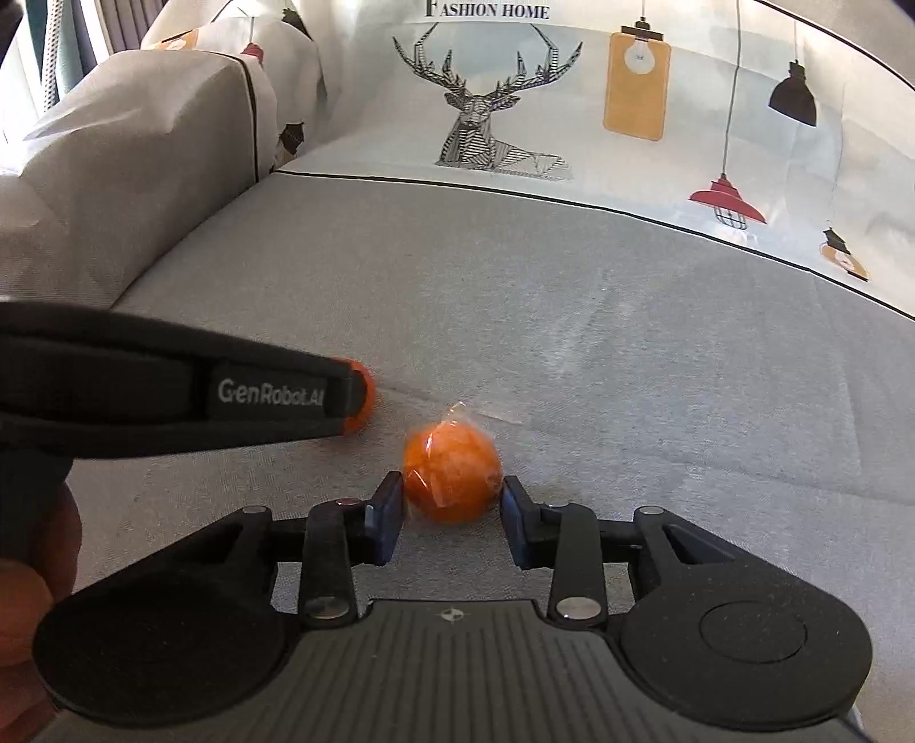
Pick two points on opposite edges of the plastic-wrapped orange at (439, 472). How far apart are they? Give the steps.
Actual size ~ 3.2 cm
Endpoints: (403, 476), (501, 466)
Apparent size = sqrt((501 - 403)**2 + (476 - 466)**2) = 99 px
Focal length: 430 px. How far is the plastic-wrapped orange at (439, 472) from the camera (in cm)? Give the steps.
Depth = focal length * actual size / apparent size = 430 * 3.2 / 99 = 13.9 cm
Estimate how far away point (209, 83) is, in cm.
23.4
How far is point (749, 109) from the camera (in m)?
0.278
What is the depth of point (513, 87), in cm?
35.5
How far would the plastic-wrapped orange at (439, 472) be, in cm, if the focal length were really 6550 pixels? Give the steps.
Depth = focal length * actual size / apparent size = 6550 * 3.2 / 99 = 211.7 cm
